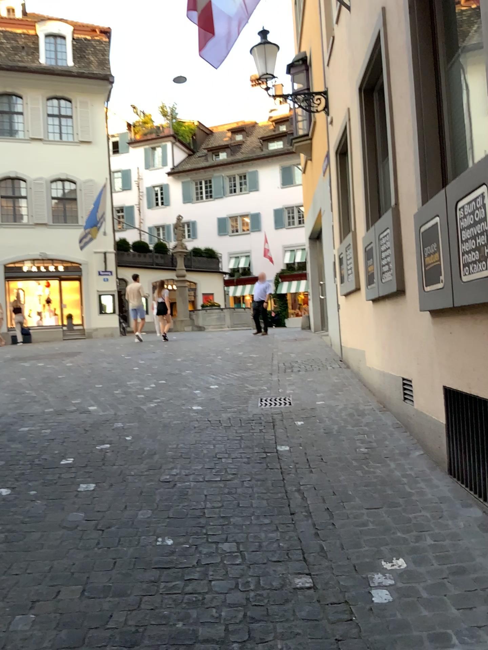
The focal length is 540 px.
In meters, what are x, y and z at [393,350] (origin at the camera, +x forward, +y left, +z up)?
(4.86, -1.35, -0.29)

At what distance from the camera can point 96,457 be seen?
164 inches

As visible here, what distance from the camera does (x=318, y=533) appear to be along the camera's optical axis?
2893mm

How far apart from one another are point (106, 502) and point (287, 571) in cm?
131

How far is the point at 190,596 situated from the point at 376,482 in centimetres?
161

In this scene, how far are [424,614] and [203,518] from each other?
53.1 inches

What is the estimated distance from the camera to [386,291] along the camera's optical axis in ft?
16.0

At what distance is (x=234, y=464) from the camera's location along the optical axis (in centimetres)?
401

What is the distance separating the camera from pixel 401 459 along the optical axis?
12.9ft

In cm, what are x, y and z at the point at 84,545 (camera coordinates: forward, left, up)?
(281, 82, -118)

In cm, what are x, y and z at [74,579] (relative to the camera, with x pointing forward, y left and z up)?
(251, 78, -121)

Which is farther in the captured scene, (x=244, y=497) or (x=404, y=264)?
(x=404, y=264)

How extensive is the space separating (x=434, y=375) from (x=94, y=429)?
2.97 metres

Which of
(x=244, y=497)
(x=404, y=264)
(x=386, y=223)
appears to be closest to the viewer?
(x=244, y=497)

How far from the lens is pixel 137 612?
2.26m

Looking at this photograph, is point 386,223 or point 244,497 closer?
point 244,497

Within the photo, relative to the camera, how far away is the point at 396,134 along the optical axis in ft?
13.4

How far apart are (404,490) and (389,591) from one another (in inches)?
43.9

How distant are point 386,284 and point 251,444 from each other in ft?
6.07

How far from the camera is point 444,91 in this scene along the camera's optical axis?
3738 mm

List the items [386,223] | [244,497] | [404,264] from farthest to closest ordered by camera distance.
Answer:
[386,223] → [404,264] → [244,497]

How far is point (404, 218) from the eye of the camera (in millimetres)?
4102
